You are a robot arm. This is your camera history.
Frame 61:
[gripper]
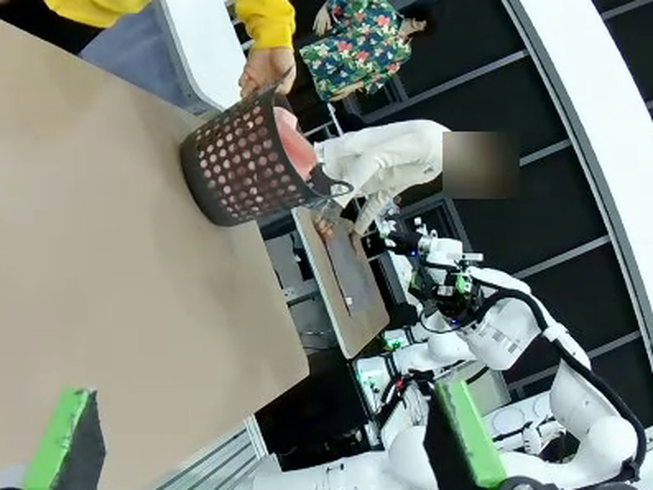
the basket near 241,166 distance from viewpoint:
0.99 m
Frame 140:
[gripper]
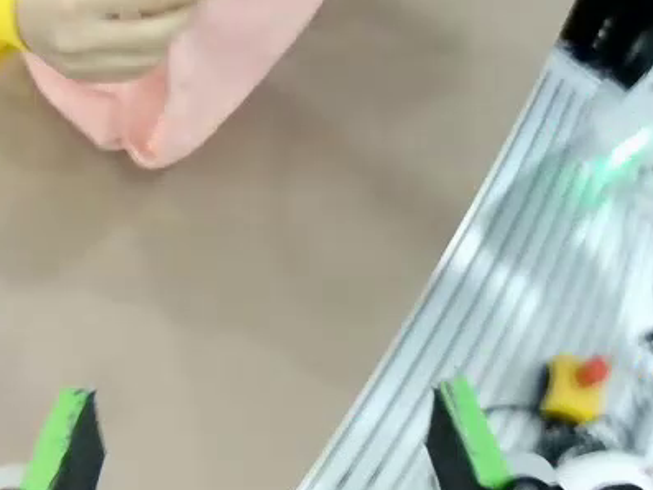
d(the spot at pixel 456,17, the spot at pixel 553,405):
0.58 m
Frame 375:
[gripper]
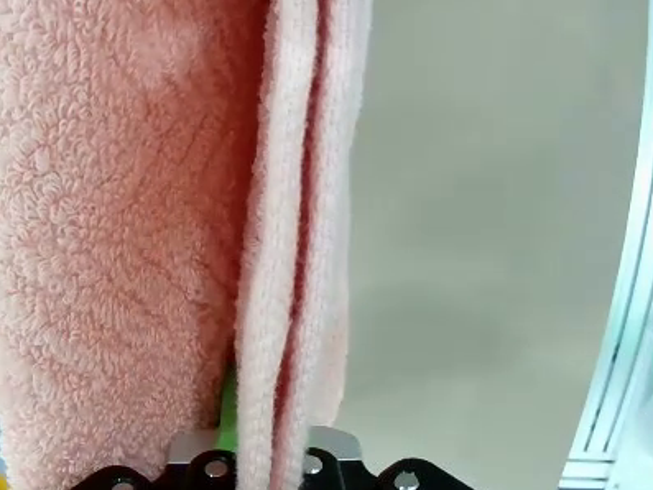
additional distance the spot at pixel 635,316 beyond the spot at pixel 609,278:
0.15 m
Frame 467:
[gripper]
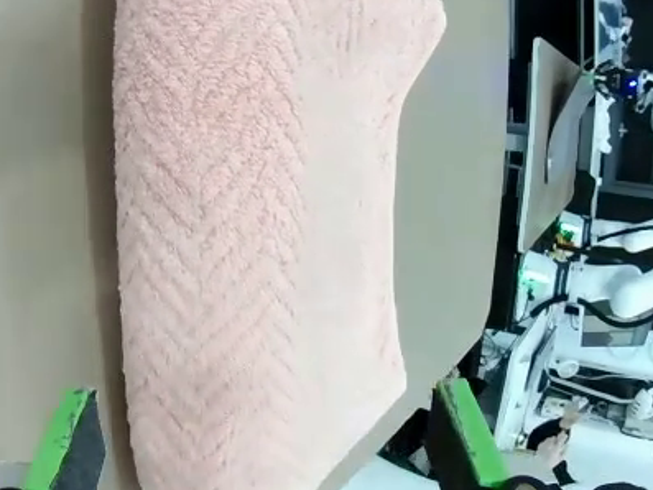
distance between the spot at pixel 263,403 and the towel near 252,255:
0.06 m
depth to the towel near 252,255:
0.21 m
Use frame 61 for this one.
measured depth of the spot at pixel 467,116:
4.98 m
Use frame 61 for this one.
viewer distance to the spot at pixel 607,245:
4.69 m
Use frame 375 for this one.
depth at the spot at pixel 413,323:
0.54 m
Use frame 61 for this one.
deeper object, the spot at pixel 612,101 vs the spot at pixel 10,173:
the spot at pixel 612,101
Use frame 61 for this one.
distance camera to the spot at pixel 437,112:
5.05 m
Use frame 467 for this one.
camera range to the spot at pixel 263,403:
0.23 m
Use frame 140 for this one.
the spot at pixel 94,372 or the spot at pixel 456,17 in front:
the spot at pixel 94,372
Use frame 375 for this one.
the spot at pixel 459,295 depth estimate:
0.53 m
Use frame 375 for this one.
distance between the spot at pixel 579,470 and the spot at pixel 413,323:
0.40 m
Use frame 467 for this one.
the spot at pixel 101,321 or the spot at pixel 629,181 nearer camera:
the spot at pixel 101,321
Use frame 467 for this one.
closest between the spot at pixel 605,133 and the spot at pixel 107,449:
the spot at pixel 107,449
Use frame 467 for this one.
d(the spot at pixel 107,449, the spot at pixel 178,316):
0.08 m
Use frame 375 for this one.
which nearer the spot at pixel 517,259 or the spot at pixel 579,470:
the spot at pixel 517,259
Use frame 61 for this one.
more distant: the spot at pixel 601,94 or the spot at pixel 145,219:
the spot at pixel 601,94
